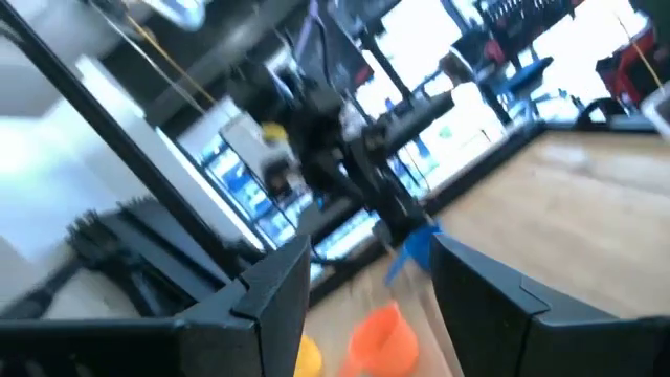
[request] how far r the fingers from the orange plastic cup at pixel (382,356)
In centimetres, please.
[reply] 35.1 cm.
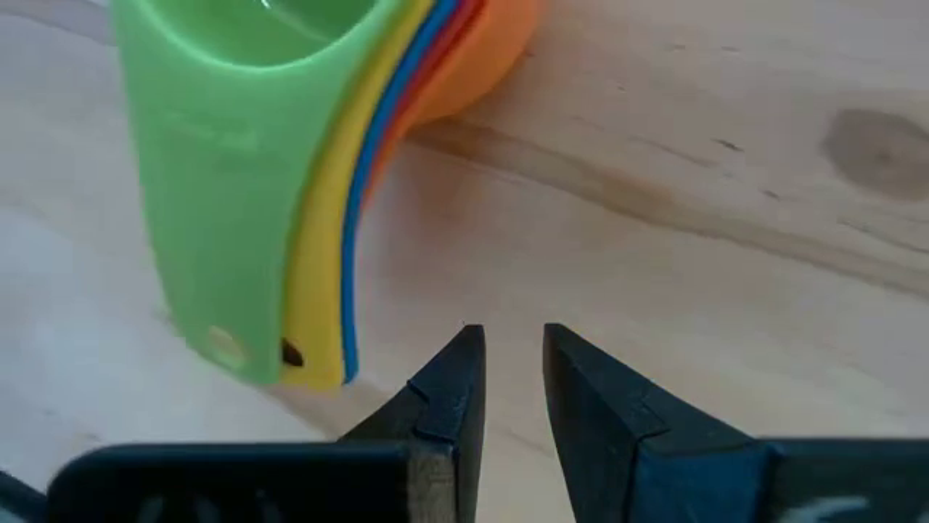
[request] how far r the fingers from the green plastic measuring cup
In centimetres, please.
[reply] 7.7 cm.
